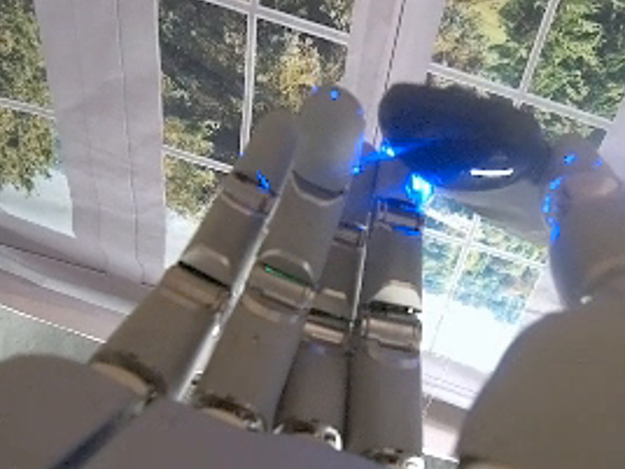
Question: depth from camera for pixel (493, 47)
Answer: 60 cm

Question: Would you say pixel (148, 267) sits under 200 cm away from the camera? Write 1 for yes and 0 for no.
Answer: 1

Question: When you look at this picture and think about how far things are from the camera, which would you say is nearer, pixel (183, 152) or pixel (490, 71)?
Answer: pixel (490, 71)

